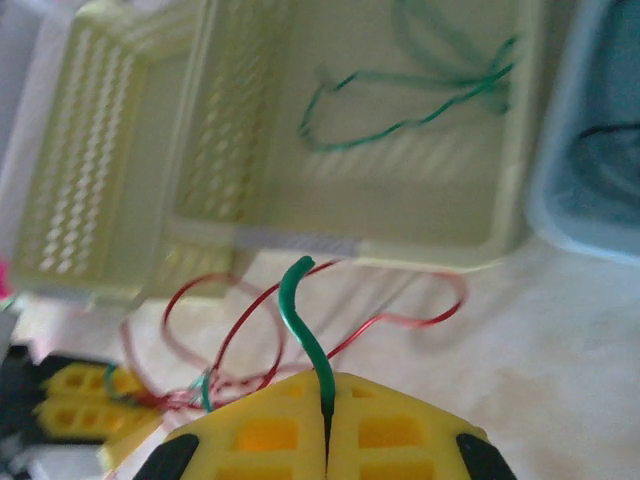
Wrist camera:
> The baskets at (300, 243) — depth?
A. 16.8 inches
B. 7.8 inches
B.
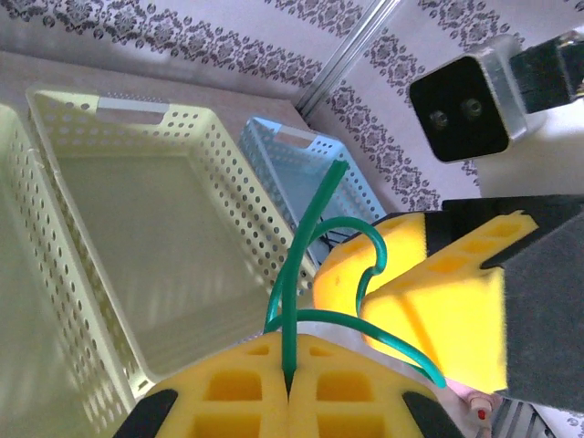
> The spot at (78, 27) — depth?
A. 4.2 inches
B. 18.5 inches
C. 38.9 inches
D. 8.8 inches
B.
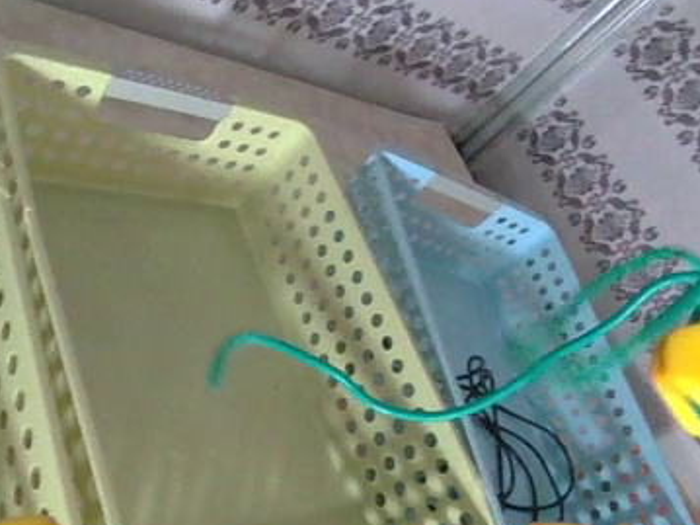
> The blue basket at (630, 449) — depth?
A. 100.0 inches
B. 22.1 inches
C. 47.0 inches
B.
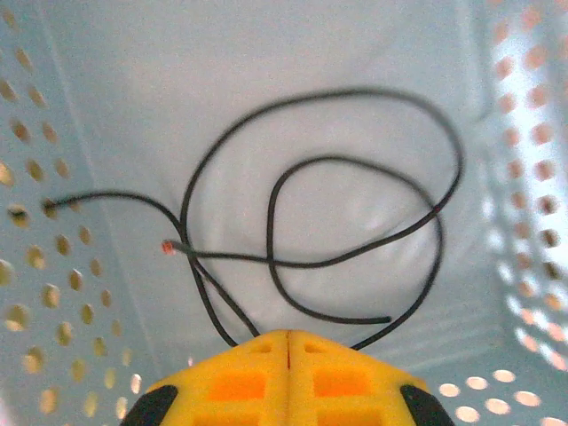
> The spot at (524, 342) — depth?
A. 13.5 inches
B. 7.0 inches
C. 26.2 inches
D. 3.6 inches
B.
